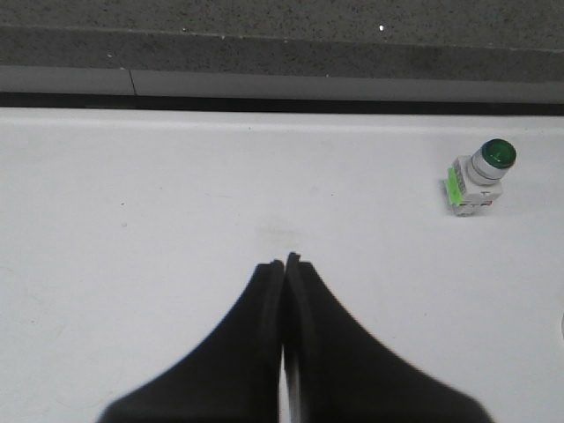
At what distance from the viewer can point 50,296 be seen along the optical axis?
0.317m

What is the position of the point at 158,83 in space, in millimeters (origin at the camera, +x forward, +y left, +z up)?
(384, 110, 96)

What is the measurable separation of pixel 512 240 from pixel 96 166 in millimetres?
367

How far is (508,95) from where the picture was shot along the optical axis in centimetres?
43.6

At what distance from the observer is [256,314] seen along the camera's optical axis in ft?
0.298

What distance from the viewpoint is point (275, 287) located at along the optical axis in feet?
0.352

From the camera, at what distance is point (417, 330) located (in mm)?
336

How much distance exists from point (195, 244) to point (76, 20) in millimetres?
188

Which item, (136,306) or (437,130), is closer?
(136,306)

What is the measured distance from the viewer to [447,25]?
1.193 ft

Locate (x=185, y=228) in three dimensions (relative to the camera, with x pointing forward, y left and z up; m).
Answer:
(0.355, 0.080, -0.030)

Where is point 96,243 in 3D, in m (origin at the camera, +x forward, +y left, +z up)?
(0.340, 0.145, -0.040)

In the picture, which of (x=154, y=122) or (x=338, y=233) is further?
(x=154, y=122)

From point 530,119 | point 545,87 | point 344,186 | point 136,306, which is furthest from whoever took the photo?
point 530,119

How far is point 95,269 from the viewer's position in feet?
1.084

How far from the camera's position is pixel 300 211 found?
37.4cm

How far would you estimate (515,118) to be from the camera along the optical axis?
1.482ft

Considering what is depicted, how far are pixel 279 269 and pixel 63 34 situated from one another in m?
0.288

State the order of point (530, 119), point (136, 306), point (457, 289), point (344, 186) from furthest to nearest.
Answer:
point (530, 119)
point (344, 186)
point (457, 289)
point (136, 306)

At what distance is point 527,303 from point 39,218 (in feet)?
1.308

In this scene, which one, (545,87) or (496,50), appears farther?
(545,87)

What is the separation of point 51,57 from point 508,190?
40.9 cm
